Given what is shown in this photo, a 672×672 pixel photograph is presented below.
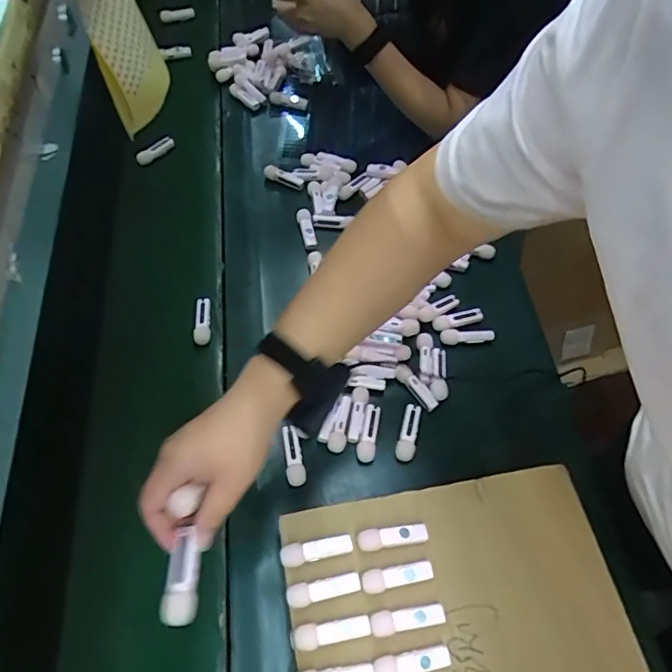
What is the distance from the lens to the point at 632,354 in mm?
306

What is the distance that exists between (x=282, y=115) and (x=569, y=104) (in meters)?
0.687

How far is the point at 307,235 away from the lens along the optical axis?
0.714 meters

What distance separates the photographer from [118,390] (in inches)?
39.33

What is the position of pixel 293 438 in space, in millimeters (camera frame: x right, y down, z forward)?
(-46, 111, 553)

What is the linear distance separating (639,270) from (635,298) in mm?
21

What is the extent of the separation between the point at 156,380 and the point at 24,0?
876mm

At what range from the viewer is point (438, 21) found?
765 millimetres

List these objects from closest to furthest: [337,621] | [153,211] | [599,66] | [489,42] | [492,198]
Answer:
[599,66] → [492,198] → [337,621] → [489,42] → [153,211]

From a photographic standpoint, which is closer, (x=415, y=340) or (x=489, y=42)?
(x=415, y=340)

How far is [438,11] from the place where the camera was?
0.765m

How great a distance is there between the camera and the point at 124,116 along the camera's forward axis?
381 mm

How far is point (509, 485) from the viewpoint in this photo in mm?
517

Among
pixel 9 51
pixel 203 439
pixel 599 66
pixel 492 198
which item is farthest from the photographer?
pixel 203 439

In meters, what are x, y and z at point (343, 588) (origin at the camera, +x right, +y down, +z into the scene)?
(0.007, 0.227, 0.457)

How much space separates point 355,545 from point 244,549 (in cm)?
12.6

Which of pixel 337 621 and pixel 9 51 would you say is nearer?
pixel 9 51

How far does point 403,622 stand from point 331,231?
1.601 feet

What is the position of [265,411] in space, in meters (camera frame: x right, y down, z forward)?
(-0.054, 0.058, 0.391)

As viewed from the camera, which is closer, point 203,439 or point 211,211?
point 203,439

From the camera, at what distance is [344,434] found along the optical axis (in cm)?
56.9

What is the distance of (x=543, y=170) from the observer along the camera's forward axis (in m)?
0.280

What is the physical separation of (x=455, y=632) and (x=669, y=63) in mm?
447
